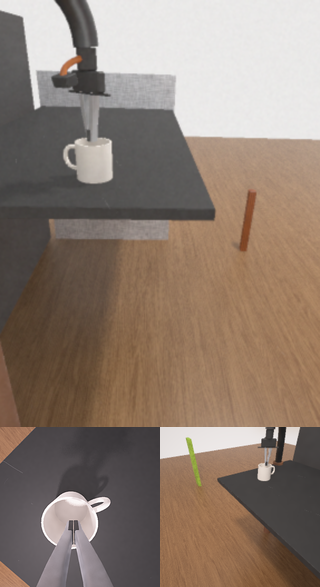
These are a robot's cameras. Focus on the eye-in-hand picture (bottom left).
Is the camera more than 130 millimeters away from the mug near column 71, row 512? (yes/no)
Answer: yes
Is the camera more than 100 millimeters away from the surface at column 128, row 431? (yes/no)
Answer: yes
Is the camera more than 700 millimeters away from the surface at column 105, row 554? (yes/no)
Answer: no
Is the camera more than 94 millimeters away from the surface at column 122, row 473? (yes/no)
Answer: yes
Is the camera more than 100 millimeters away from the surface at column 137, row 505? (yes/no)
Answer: yes
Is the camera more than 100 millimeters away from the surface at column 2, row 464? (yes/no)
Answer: yes
